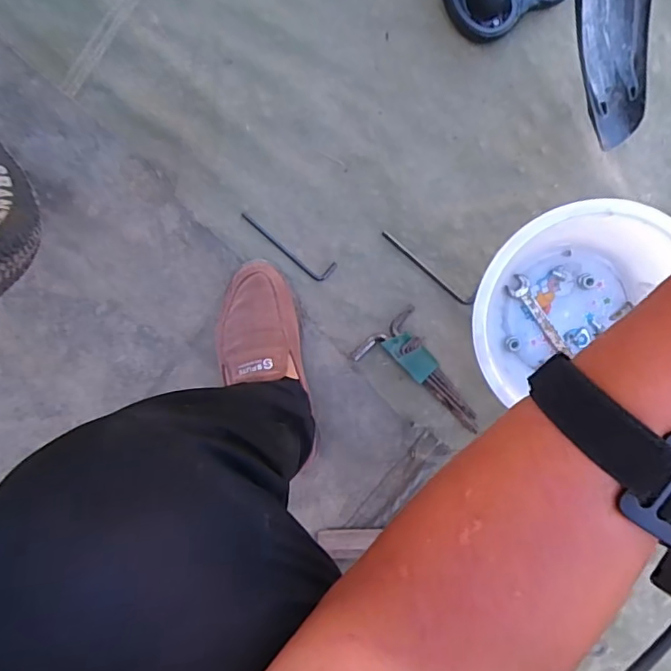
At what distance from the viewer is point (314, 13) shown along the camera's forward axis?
22.29 inches

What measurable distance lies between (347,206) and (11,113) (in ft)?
1.255

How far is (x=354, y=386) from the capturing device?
2.080 ft

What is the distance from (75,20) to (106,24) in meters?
0.034

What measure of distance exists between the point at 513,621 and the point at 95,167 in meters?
0.596

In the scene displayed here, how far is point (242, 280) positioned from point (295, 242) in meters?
0.079

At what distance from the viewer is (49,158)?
571 millimetres

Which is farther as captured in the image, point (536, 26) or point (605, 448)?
point (536, 26)

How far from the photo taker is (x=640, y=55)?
48.4cm

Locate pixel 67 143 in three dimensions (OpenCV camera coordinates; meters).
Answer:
(-0.299, -0.214, 0.568)

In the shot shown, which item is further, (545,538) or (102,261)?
(102,261)

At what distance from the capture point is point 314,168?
1.930 ft

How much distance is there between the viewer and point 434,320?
24.33 inches

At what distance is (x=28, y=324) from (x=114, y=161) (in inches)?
8.64

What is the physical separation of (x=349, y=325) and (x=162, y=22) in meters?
0.395

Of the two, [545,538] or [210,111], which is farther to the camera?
[210,111]

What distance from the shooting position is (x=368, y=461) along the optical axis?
0.646 m

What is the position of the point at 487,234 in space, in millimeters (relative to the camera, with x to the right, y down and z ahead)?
(180, -119, 599)

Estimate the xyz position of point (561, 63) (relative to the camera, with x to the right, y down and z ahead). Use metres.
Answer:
(0.250, -0.300, 0.561)

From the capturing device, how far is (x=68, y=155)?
571mm

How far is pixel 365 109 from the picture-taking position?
22.86 inches
